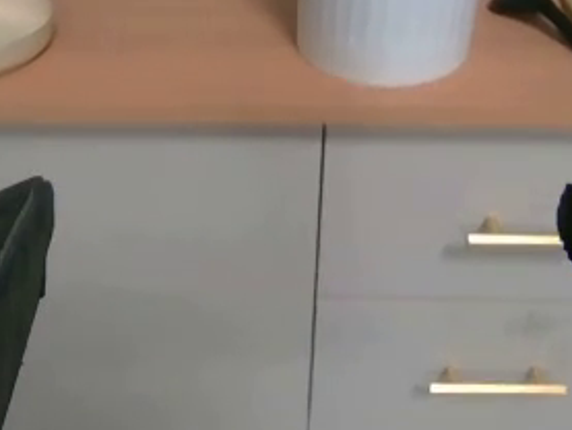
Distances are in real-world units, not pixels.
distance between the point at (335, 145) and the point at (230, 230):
0.125 metres
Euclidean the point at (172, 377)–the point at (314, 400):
0.161 metres
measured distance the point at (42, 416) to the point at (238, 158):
0.481 metres
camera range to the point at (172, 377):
0.737 metres
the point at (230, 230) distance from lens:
0.582 metres
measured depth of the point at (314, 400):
0.761 metres
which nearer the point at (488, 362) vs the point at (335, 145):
The point at (335, 145)
